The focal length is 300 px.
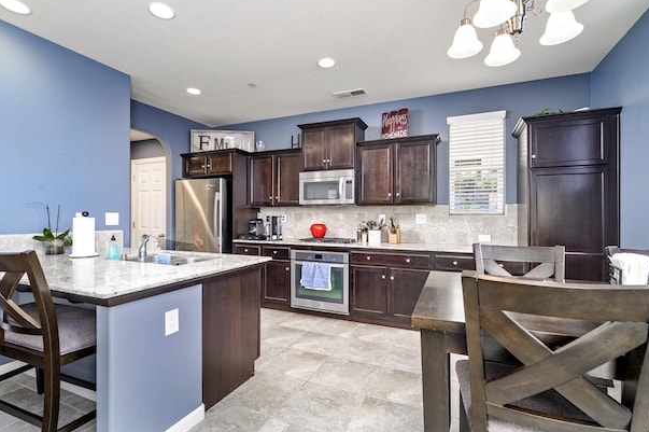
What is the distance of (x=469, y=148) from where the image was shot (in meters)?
3.78

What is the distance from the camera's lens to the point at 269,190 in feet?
15.0

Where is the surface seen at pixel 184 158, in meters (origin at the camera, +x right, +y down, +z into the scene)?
(-2.21, -0.90, 4.79)

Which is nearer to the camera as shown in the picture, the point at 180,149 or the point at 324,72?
the point at 324,72

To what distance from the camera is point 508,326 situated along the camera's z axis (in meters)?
0.86

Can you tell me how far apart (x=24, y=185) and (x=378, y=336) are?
3.54 m

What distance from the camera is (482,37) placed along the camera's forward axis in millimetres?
2688

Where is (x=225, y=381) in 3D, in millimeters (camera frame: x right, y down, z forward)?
(-679, 1134, 2082)

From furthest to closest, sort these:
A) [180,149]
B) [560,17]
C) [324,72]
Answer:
[180,149], [324,72], [560,17]

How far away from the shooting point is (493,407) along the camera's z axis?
3.13 feet

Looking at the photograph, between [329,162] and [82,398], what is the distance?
331 centimetres

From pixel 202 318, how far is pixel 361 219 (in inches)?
111

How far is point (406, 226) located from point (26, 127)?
4.03m

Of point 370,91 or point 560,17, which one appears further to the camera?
point 370,91

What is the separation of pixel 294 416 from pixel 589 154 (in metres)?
3.26

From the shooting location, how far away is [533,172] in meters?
2.90

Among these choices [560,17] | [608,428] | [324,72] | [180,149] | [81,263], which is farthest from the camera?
[180,149]

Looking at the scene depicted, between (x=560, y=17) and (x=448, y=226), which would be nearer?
(x=560, y=17)

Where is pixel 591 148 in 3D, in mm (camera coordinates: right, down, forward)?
(2406, -612, 2726)

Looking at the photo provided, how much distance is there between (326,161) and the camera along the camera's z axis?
13.5 ft

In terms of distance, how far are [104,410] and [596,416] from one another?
1867mm

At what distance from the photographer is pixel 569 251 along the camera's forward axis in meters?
2.79

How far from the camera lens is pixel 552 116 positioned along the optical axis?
281 centimetres
